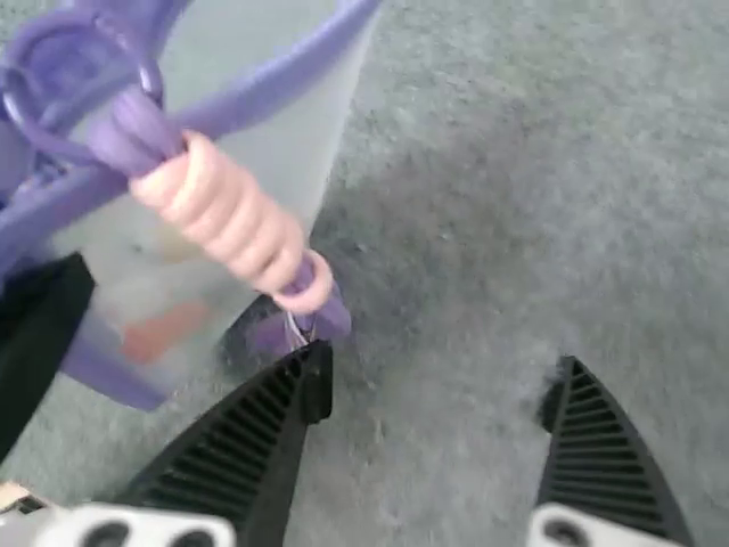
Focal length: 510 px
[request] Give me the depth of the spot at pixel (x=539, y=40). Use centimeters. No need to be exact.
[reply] 34 cm
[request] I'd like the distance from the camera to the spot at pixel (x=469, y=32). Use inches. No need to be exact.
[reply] 13 in
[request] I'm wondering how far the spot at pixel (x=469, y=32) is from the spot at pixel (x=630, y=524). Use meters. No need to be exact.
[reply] 0.33 m
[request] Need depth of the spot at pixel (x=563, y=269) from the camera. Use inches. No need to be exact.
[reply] 12 in
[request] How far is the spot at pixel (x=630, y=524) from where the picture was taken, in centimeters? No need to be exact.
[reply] 7 cm
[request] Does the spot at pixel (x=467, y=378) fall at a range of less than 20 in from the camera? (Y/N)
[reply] Y
